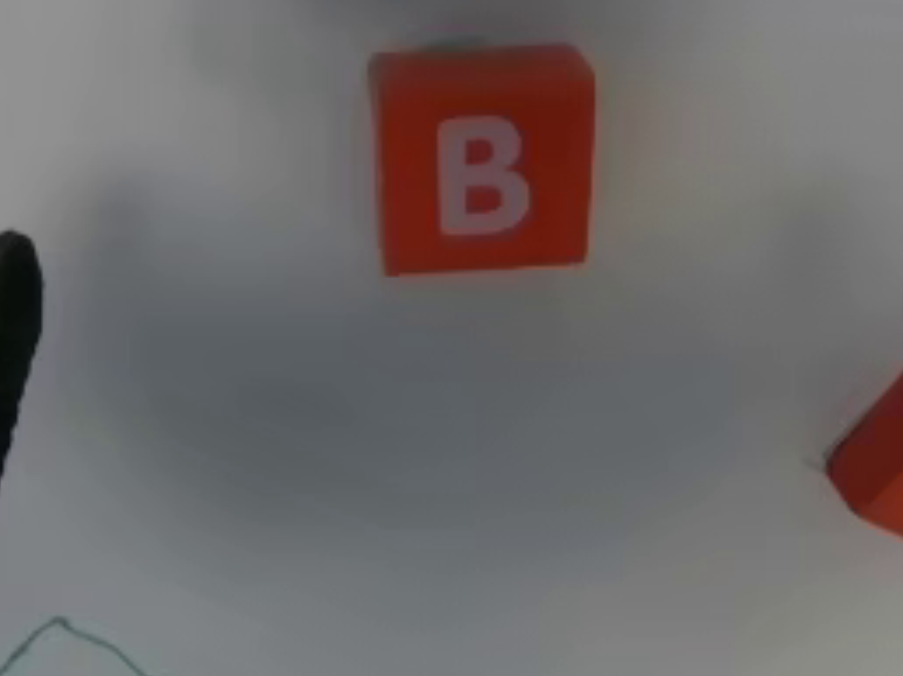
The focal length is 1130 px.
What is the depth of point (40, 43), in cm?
16.0
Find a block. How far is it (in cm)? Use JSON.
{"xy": [481, 110], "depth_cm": 15.3}
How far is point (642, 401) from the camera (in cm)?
19.9
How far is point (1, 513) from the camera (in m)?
0.20
